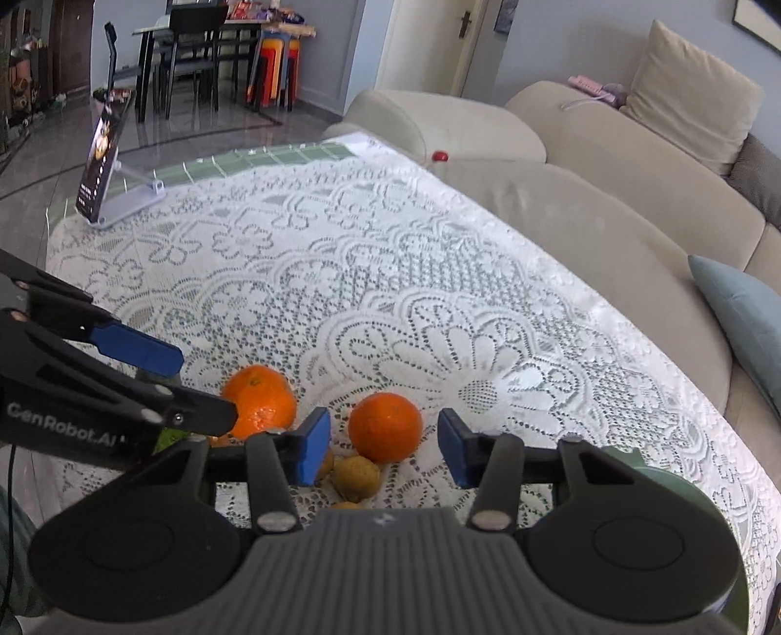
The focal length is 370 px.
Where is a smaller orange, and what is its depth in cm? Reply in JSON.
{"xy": [386, 424], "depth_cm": 20.2}
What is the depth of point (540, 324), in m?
0.354
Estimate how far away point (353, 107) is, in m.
0.820
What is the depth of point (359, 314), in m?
0.309
